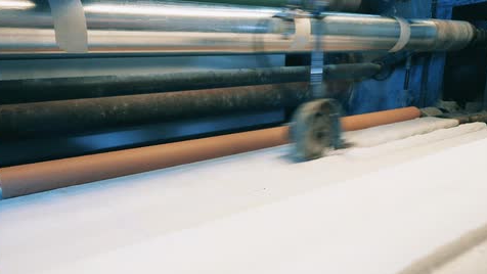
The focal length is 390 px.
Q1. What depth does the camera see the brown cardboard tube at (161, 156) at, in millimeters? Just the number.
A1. 1293

